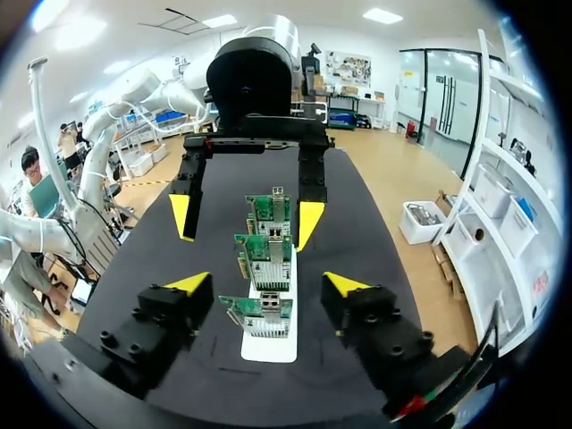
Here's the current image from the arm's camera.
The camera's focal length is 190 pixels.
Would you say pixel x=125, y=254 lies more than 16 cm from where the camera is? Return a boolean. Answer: true
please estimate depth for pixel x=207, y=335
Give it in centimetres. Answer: The depth is 23.5 cm.
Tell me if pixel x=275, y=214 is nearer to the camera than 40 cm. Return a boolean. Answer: true
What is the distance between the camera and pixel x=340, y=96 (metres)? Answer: The camera is 3.266 m from pixel x=340, y=96.
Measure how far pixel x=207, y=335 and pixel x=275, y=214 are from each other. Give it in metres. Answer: 0.222 m or so.
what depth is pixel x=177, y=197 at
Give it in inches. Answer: Roughly 5.8 in.
